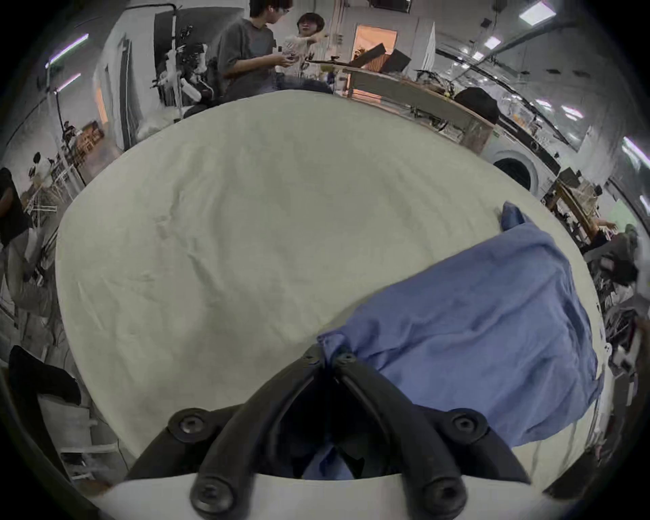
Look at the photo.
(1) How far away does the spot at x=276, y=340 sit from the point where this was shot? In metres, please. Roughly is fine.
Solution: 0.12
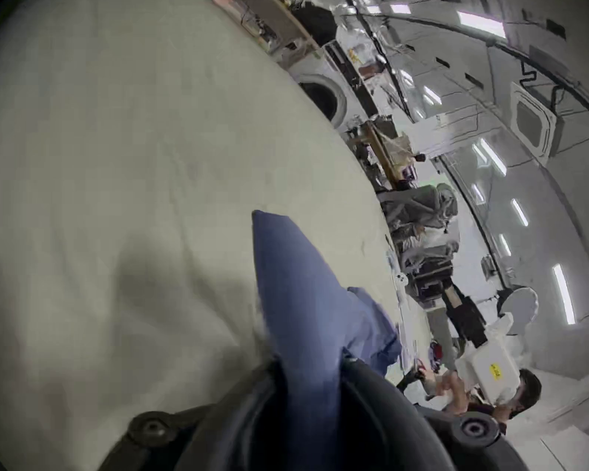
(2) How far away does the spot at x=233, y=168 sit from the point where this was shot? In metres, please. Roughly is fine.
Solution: 0.24
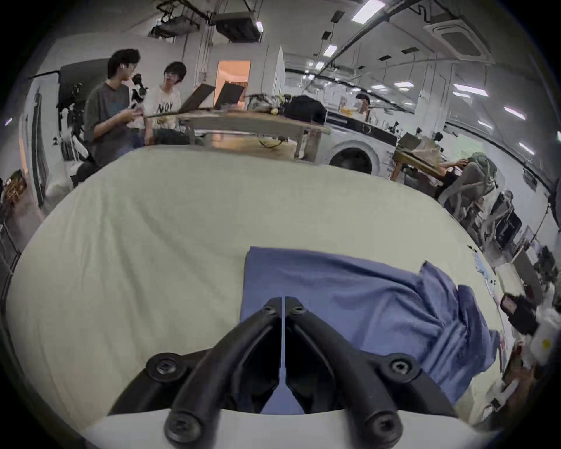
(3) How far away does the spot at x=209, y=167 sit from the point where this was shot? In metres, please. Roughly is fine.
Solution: 0.52
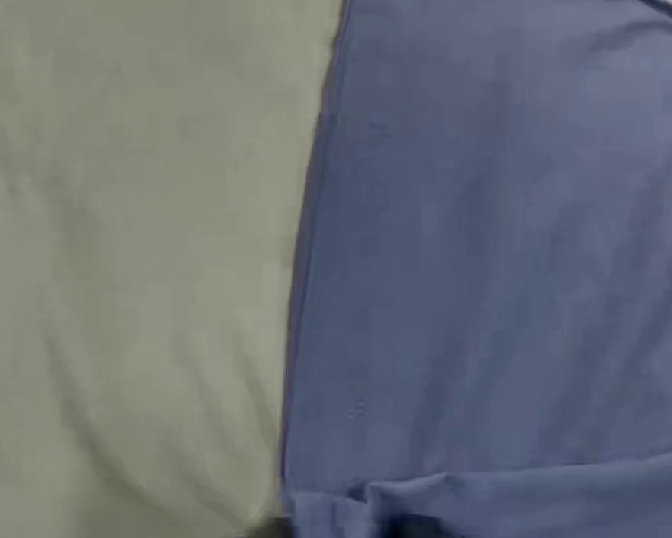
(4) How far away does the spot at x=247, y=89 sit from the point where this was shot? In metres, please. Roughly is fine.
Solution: 0.20
